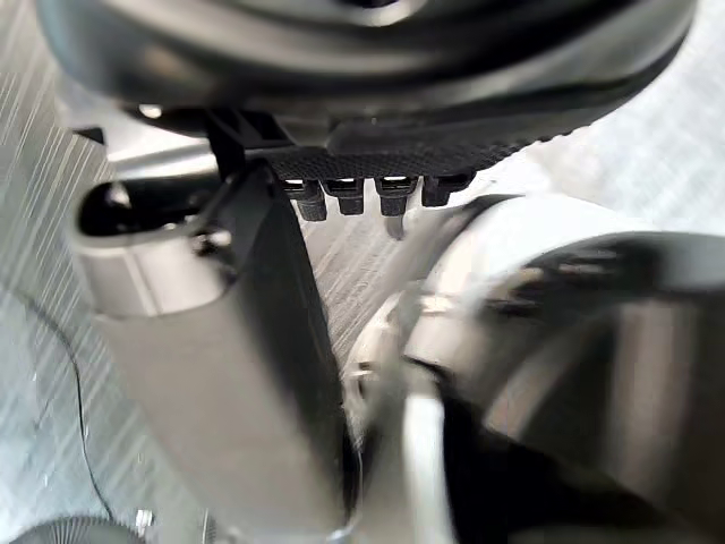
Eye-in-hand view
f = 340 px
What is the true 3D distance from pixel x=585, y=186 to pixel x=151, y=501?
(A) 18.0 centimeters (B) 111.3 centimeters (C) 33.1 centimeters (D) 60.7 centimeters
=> (B)
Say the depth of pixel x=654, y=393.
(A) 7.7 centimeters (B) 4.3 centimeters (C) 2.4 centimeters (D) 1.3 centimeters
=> (A)
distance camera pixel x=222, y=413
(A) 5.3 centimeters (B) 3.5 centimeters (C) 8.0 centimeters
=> (A)
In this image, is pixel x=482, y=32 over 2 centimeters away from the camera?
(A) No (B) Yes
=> (B)
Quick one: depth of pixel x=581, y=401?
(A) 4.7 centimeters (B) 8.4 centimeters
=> (B)
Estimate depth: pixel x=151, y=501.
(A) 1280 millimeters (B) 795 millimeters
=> (B)
